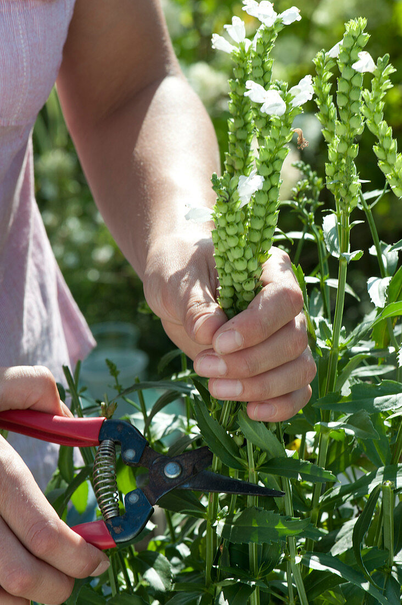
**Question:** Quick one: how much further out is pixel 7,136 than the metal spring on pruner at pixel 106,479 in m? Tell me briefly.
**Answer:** 0.149 m farther.

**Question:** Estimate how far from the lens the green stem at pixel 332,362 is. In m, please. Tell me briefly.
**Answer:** Roughly 0.487 m.

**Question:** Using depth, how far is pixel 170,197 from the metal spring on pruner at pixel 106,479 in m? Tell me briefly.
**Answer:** About 0.196 m apart.

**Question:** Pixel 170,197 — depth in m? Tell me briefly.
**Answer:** The camera is 0.588 m from pixel 170,197.

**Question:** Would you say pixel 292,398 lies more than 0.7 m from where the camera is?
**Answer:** No.

